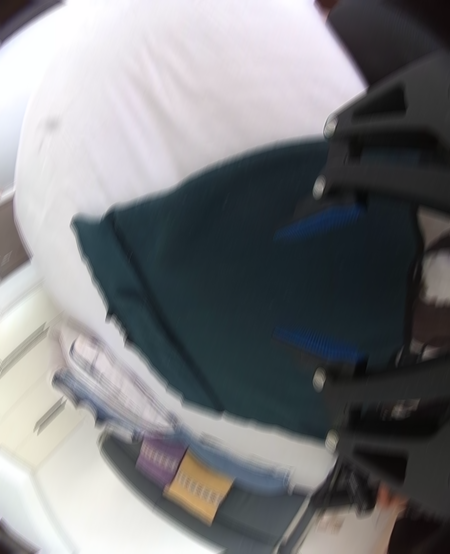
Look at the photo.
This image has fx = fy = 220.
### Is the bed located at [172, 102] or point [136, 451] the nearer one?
The bed located at [172, 102].

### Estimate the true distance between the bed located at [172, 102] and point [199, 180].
Around 3.5 inches.

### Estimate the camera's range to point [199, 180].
Around 7.2 inches.

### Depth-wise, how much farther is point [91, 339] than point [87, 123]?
Around 23.0 inches.

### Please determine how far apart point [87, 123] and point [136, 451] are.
Around 82.0 inches.

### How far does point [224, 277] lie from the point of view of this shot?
Around 8.9 inches.

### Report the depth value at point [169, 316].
Around 12.8 inches.

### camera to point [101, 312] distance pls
Around 21.9 inches.

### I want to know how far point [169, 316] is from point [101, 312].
Around 14.2 inches.

